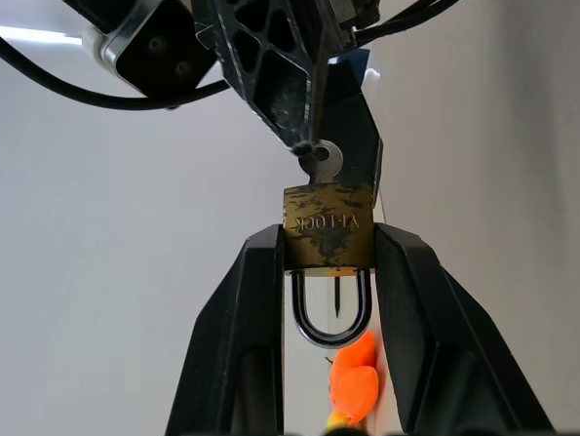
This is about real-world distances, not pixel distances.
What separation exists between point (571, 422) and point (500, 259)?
0.279 feet

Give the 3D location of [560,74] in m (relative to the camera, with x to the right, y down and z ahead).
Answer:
(0.130, -0.069, 0.180)

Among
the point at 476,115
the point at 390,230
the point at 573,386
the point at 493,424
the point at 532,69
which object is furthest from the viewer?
the point at 476,115

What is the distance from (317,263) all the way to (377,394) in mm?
347

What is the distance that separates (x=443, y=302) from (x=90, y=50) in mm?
166

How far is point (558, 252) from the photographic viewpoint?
171 mm

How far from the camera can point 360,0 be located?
12.9 centimetres

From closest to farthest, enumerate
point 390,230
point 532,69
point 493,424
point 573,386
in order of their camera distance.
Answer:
point 493,424, point 390,230, point 573,386, point 532,69

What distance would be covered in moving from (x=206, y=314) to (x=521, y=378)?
0.06 meters

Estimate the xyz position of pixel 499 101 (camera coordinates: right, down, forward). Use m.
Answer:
(0.128, -0.071, 0.231)

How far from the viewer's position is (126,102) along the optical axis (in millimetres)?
175

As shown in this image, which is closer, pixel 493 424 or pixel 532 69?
pixel 493 424

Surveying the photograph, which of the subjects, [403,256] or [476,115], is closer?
[403,256]

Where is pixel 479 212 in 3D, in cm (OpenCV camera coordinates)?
(12.1, -0.4, 24.3)

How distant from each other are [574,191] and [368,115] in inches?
4.08

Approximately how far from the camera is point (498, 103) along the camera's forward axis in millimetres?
232

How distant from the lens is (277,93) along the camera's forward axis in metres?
0.10

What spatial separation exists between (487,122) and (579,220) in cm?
10.4

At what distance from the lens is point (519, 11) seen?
0.22 metres

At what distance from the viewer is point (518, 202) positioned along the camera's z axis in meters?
0.20

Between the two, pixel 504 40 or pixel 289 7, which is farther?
pixel 504 40

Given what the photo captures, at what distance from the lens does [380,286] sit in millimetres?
96

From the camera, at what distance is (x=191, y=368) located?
0.208 ft
